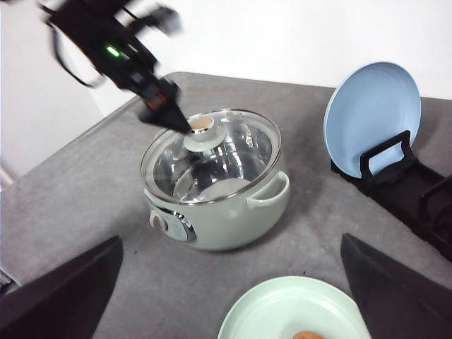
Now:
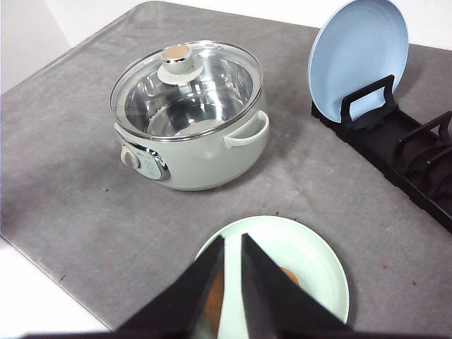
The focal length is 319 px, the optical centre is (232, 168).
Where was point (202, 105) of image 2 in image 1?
[224, 166]
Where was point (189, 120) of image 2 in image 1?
[212, 179]
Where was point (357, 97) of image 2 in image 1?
[375, 152]
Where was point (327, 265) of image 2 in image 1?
[360, 328]
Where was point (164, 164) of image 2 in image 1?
[190, 226]
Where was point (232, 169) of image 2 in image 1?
[256, 228]
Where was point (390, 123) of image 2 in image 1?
[411, 176]
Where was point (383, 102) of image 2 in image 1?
[402, 155]
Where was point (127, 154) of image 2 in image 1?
[155, 218]
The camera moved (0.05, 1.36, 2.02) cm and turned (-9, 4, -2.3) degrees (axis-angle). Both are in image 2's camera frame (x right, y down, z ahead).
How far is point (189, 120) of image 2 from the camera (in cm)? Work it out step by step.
Match in image 1: (212, 179)
Lens distortion: small
Corrected for the turn = (212, 179) rotated by (9, -4, 2.3) degrees = (190, 127)
Parallax in y = 127 - 120 = 7 px, too small to triangulate
Depth by eye: about 58.6 cm
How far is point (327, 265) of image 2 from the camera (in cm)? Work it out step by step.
Match in image 1: (360, 328)
Lens distortion: small
Corrected for the turn = (360, 328) rotated by (9, -4, 2.3) degrees = (323, 271)
Parallax in y = 271 - 265 = 6 px, too small to triangulate
Depth by eye: about 41.6 cm
